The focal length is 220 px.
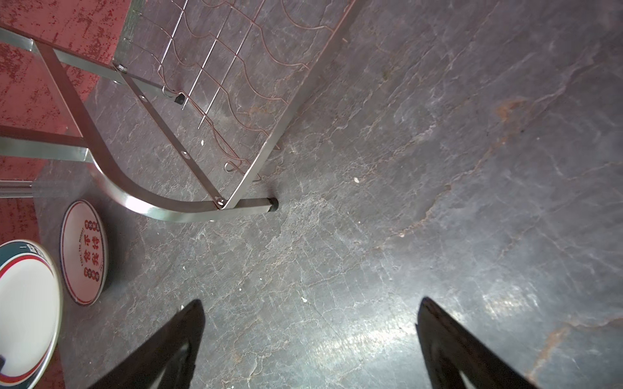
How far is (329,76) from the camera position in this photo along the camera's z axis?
0.24 m

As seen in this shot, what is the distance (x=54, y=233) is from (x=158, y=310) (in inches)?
17.71

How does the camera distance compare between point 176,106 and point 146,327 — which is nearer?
point 176,106

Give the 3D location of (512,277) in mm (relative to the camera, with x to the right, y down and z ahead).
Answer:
(161, 64, 171)

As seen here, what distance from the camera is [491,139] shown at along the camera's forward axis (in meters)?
0.18

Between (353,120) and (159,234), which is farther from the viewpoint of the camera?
(159,234)

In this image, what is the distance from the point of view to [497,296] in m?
0.17

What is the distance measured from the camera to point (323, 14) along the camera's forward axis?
0.785 feet

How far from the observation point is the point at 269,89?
0.889ft

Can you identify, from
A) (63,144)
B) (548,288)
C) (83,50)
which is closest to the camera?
(63,144)

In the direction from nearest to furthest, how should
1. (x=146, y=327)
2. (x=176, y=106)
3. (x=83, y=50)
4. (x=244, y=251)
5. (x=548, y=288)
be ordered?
(x=548, y=288) < (x=244, y=251) < (x=176, y=106) < (x=146, y=327) < (x=83, y=50)

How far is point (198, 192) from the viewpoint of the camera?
1.070 feet

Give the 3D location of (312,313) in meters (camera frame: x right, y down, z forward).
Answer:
(0.006, 0.129, 0.245)

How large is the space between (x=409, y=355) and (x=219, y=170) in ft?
0.97

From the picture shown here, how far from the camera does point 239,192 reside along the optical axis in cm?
19.0

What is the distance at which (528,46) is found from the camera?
0.548 ft

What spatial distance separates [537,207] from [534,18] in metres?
0.13

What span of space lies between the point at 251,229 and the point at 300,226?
7.2cm

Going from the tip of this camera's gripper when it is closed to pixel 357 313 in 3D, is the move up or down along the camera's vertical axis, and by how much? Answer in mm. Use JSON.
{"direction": "down", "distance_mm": 67}

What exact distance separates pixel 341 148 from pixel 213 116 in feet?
0.64

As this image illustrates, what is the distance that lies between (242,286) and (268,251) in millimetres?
64

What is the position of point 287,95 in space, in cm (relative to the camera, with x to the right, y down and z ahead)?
(-2.5, -10.6, 26.0)

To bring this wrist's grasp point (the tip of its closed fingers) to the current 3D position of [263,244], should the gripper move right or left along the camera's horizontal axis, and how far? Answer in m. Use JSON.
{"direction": "left", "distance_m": 0.056}

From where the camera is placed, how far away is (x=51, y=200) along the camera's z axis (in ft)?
1.87

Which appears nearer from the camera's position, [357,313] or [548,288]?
[548,288]

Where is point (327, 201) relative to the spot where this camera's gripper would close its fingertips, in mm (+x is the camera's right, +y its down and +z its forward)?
(21, -40, 143)

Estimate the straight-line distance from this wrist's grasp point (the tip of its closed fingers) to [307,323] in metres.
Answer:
0.18
